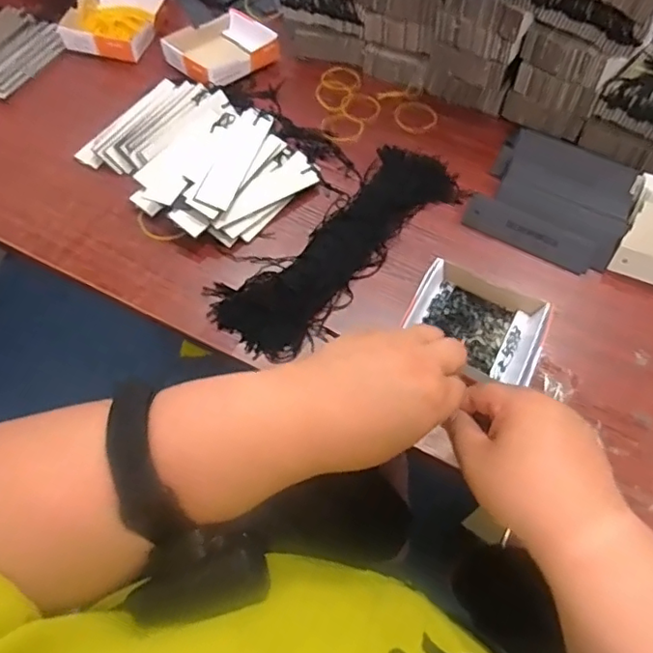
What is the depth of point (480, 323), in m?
0.496
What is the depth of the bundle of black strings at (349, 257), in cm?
57.1
